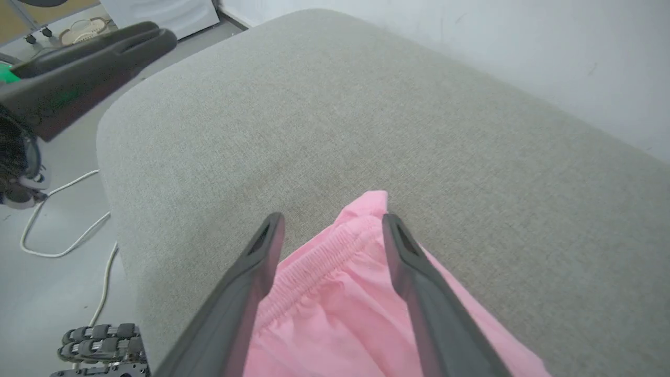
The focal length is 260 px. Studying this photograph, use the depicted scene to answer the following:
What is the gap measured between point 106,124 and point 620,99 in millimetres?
750

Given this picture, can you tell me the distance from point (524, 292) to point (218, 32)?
6.323 ft

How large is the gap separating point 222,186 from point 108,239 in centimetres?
76.7

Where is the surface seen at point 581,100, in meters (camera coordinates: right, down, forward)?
(0.375, -0.163, 0.377)

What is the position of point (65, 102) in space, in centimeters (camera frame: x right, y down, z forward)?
(-13.2, -5.1, 12.0)

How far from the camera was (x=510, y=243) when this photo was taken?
0.186 meters

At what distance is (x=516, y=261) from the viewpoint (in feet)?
0.587

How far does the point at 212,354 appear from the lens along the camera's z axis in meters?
0.057

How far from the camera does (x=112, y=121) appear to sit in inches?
15.19

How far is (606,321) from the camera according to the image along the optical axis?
0.152 m

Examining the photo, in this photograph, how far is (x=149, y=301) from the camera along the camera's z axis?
22.2 centimetres

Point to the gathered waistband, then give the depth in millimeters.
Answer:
(319, 256), 169 millimeters

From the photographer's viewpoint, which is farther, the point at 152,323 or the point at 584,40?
the point at 584,40

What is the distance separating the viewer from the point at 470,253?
18.7cm

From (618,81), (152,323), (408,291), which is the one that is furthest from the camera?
(618,81)

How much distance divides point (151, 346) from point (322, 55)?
0.407 metres

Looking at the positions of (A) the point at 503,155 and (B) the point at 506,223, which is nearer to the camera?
(B) the point at 506,223

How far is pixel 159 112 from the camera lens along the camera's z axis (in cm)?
36.9
